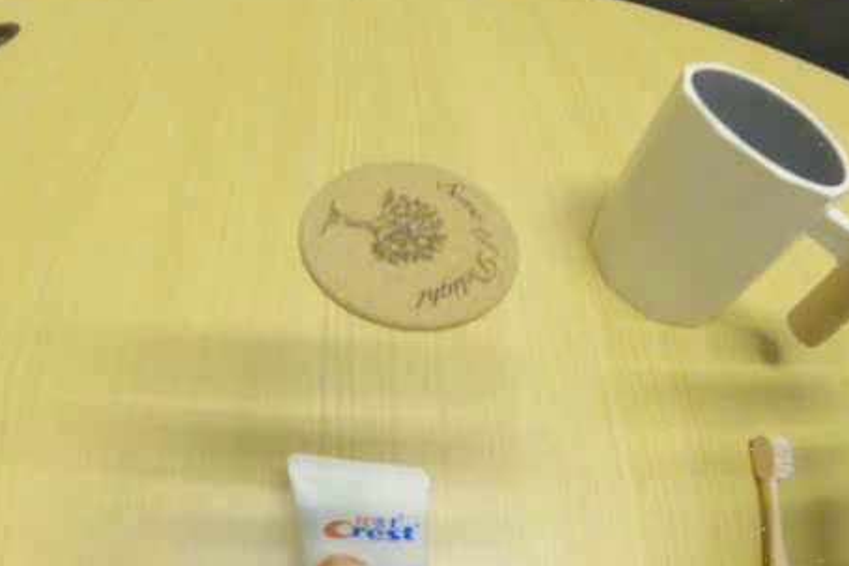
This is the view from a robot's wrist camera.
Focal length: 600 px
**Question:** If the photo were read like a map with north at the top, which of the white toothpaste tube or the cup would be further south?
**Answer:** The white toothpaste tube

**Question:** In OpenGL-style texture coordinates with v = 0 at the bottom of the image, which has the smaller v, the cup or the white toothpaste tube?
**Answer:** The white toothpaste tube

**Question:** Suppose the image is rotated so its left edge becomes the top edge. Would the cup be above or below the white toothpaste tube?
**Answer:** Below

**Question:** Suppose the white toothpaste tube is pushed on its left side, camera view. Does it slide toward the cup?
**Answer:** Yes

